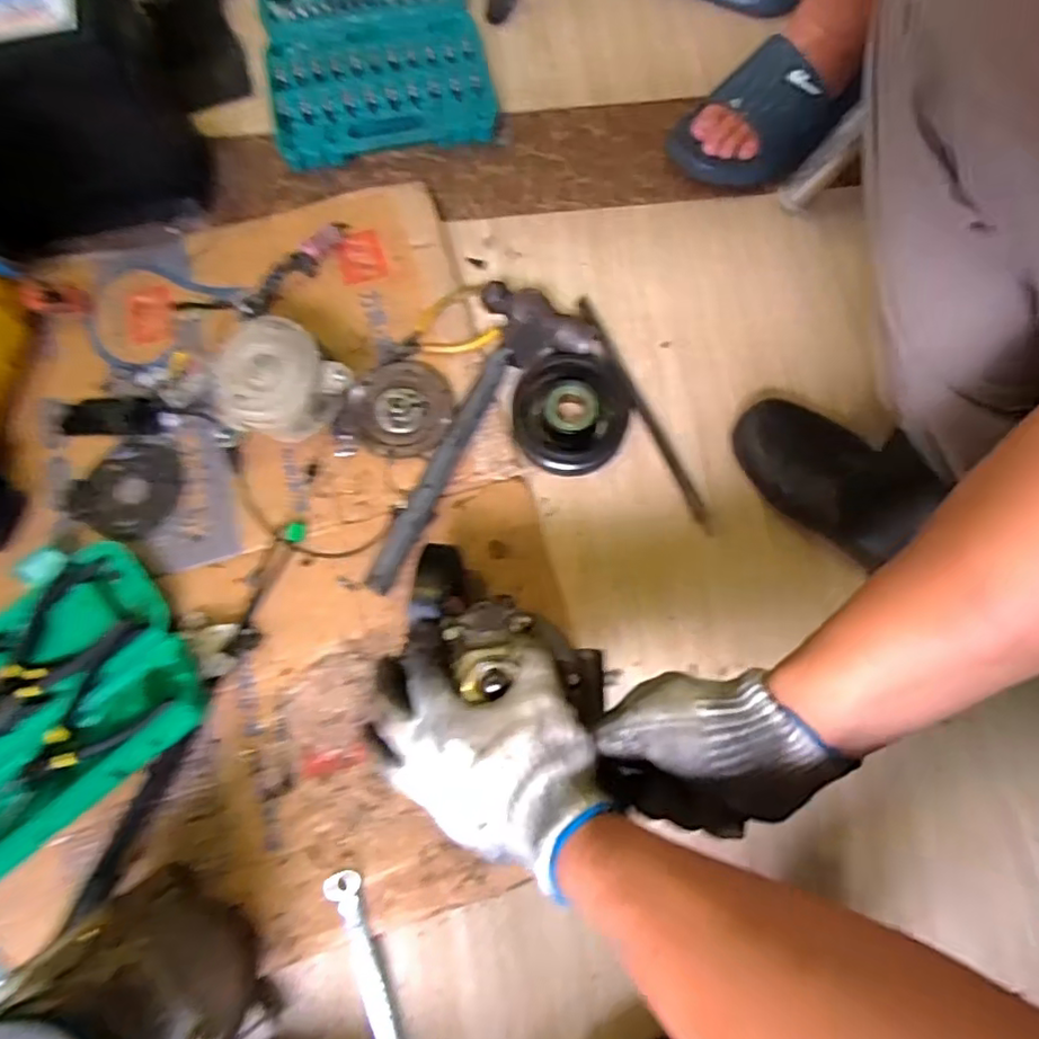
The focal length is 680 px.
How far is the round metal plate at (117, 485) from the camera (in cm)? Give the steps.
Edge pixels: (66, 493), (182, 493)
True size ≈ 10.7 cm
Size in pixels = 182 - 66 = 116 px
Distance = focal length * true size / size in pixels = 680 * 10.7 / 116 = 62.7 cm
